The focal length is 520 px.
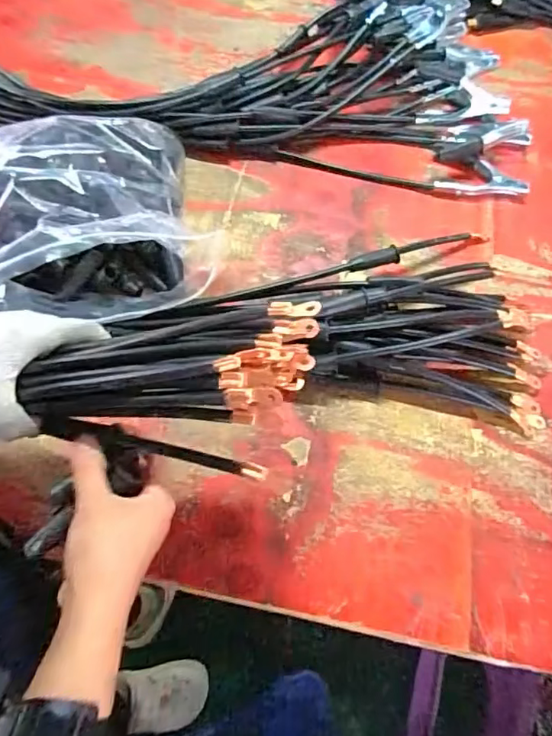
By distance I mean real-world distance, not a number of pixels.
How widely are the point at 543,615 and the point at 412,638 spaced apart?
0.129m

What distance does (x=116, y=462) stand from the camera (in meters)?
0.419

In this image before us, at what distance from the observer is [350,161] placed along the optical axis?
0.701 m

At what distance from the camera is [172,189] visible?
0.614 meters

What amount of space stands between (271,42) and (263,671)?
120.5 centimetres

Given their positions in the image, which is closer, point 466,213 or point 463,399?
point 463,399

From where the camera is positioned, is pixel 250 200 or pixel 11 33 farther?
pixel 11 33

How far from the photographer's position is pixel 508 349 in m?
0.579

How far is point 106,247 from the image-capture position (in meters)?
0.593

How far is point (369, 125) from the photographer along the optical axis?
0.711 metres

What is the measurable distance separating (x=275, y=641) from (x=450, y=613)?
0.826 m

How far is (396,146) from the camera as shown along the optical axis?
0.709 metres

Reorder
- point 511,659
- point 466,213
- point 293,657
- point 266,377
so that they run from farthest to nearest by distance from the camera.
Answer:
point 293,657 → point 466,213 → point 511,659 → point 266,377

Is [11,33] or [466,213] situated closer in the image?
[466,213]

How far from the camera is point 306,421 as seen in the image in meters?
0.576

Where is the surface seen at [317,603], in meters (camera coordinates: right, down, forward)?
(0.043, 0.213, 0.516)

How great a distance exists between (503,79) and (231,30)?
0.458 meters

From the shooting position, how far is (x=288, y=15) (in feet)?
2.681

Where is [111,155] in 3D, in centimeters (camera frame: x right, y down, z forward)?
(-17.9, -23.8, 57.7)

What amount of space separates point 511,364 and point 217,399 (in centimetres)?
37.7

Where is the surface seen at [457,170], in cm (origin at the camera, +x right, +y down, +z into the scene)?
(26.1, -28.3, 68.8)

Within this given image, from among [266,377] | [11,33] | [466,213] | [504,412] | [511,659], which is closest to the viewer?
[266,377]

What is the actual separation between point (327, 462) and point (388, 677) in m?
0.787
